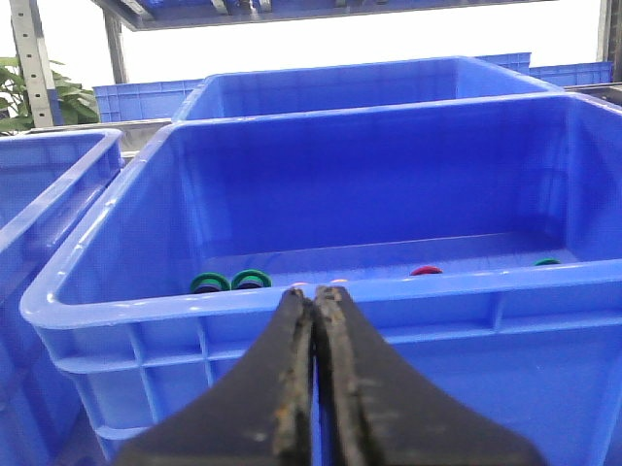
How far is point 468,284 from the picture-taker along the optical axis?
208 millimetres

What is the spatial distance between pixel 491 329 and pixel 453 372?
0.103ft

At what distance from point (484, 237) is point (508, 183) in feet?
0.224

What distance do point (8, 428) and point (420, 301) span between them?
0.242 m

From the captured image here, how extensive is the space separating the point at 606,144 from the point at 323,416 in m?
0.445

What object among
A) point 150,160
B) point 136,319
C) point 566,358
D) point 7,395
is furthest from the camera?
point 150,160

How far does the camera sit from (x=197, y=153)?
19.43 inches

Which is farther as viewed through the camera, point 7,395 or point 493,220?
point 493,220

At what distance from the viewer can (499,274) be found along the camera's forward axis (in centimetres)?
21.3

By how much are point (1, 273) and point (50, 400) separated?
0.096 metres

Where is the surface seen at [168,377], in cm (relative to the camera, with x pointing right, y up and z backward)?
(-6.7, -7.7, -22.3)

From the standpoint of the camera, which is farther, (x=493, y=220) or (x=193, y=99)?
(x=193, y=99)

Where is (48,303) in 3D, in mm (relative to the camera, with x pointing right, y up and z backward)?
(-117, -41, -214)

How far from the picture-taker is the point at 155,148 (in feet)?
1.371

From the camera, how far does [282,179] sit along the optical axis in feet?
1.682

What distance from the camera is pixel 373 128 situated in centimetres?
49.4

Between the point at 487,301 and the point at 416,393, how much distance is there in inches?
6.22

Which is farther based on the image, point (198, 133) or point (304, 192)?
point (304, 192)

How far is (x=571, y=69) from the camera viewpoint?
1.875 m

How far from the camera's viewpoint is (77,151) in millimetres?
487

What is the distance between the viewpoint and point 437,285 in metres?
0.208

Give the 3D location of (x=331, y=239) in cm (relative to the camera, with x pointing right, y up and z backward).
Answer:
(2.3, -3.2, -54.9)

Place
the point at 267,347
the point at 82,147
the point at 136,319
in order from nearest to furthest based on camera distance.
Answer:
1. the point at 267,347
2. the point at 136,319
3. the point at 82,147
